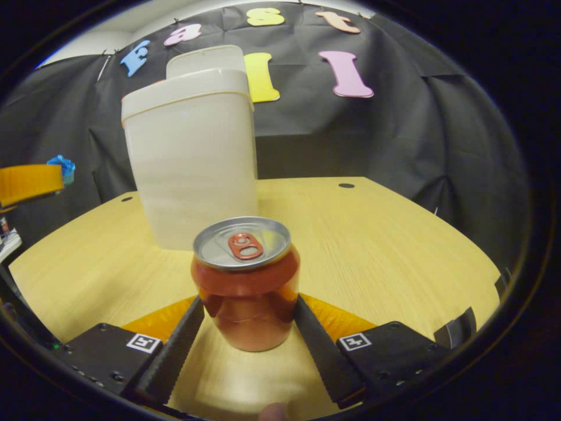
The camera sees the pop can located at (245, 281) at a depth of 8.8 cm.
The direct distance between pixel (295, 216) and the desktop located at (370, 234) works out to 15.6 cm.
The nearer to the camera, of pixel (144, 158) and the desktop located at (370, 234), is pixel (144, 158).
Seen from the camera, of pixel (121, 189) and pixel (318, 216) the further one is pixel (121, 189).
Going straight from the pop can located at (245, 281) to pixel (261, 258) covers 1.6 cm.
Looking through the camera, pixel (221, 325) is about 10.2 cm away.
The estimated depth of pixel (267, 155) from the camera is 68.7 cm.
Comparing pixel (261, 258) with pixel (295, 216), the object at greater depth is pixel (295, 216).
